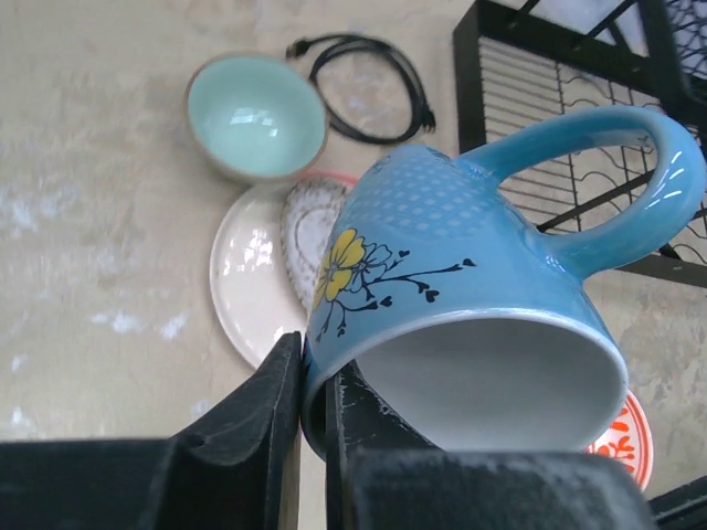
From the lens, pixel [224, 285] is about 15.4 in away.
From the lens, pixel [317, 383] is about 4.2 in away.
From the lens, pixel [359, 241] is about 5.3 in away.
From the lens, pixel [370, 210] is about 5.6 in away.
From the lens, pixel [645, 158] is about 24.6 in away.
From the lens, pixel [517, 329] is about 6.0 in away.
